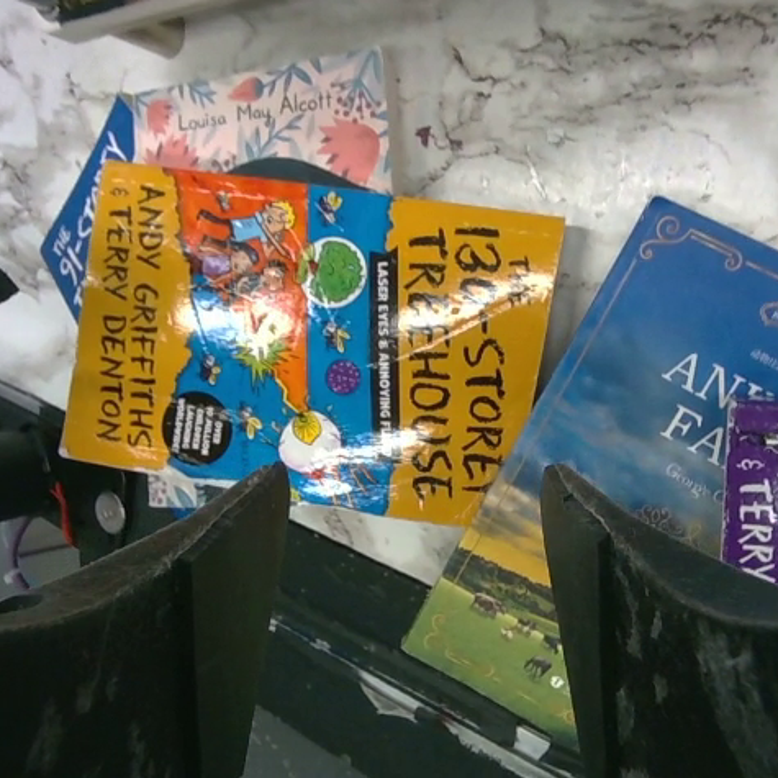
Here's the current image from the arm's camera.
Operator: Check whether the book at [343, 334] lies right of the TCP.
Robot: no
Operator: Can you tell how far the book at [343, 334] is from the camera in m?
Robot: The book at [343, 334] sits about 0.260 metres away.
